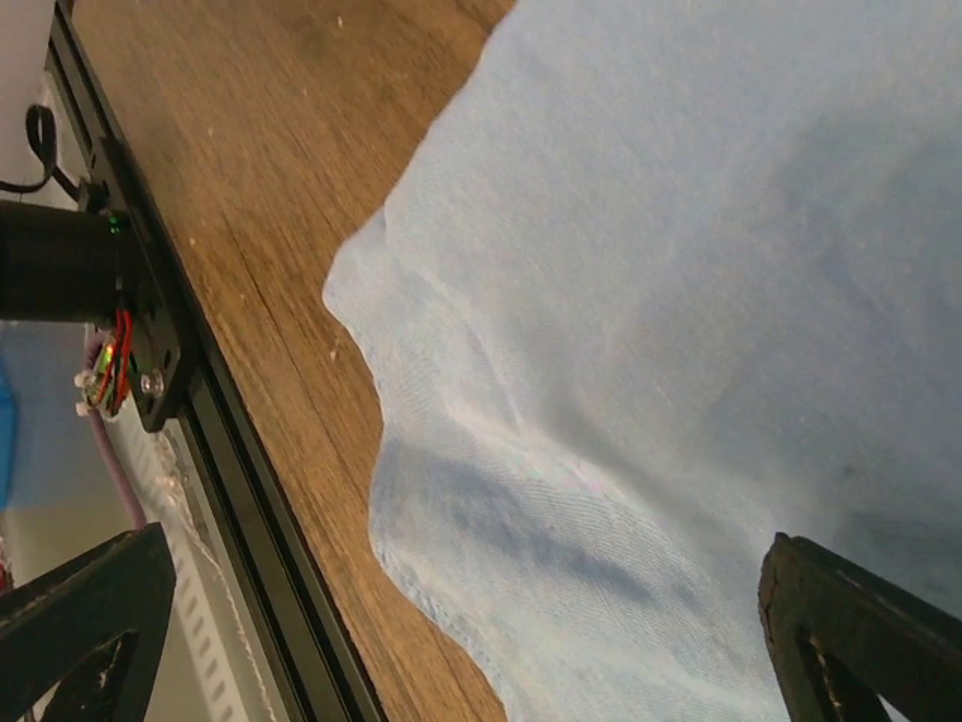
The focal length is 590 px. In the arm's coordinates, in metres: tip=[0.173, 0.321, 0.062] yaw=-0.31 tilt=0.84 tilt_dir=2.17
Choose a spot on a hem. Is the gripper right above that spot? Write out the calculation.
Hem: at (427, 596)
Going straight down, the gripper lands at: (631, 521)
Offset right in the image ≈ -0.066 m
Offset up in the image ≈ -0.031 m
Image right, in the arm's axes = (cos(yaw), sin(yaw)) = (cos(-0.31), sin(-0.31)) = (0.952, -0.305)
Image up, in the arm's axes = (-sin(yaw), cos(yaw)) = (0.305, 0.952)
Move = offset right * image right + offset up * image up = -0.066 * (0.952, -0.305) + (-0.031) * (0.305, 0.952) = (-0.072, -0.009) m
Goal = tip + move = (0.173, 0.321) + (-0.072, -0.009) = (0.101, 0.312) m
Length of the move = sqrt((-0.072)^2 + (-0.009)^2) = 0.073 m
Lined up (within 0.02 m)? 0.073 >= 0.02, so no
